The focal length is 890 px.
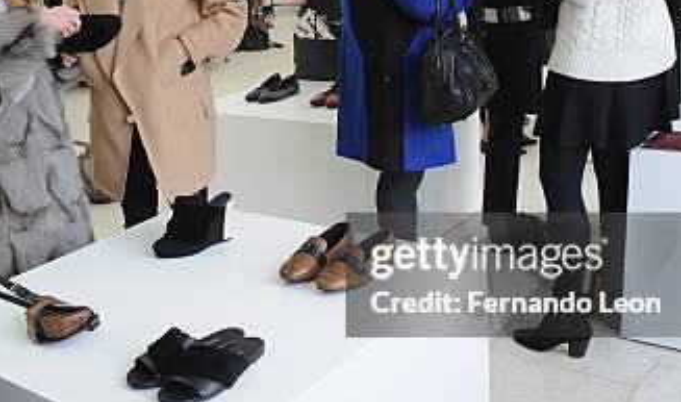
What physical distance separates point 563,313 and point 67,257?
1487mm

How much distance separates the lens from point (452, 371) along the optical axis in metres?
1.80

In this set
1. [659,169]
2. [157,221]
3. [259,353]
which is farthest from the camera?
[659,169]

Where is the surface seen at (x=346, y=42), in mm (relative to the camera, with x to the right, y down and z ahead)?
(17, -458, 2589)

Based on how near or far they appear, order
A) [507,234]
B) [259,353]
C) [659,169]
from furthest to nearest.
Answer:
[507,234] → [659,169] → [259,353]

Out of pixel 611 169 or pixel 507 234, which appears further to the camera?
pixel 507 234

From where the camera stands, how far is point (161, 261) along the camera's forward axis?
1915 millimetres

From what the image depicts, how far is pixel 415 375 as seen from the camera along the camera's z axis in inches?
66.0

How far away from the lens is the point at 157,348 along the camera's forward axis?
144 centimetres

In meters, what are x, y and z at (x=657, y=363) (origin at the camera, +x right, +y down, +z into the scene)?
(0.85, 0.44, 2.59)

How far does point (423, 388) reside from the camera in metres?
1.71

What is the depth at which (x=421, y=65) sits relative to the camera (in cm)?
245

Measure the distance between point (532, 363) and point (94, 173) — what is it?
133cm

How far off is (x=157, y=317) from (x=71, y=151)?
565mm

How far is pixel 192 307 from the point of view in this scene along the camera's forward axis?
1684 mm

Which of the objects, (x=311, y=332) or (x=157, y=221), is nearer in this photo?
(x=311, y=332)

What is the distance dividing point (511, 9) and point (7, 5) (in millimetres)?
1700

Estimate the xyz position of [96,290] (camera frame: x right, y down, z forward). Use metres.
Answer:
(-0.50, 0.18, 1.79)

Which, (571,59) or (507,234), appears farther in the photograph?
(507,234)

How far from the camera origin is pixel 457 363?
1.81 m

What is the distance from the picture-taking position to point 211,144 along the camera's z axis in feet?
8.15

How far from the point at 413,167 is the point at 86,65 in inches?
37.8

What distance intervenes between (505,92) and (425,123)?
0.65 metres
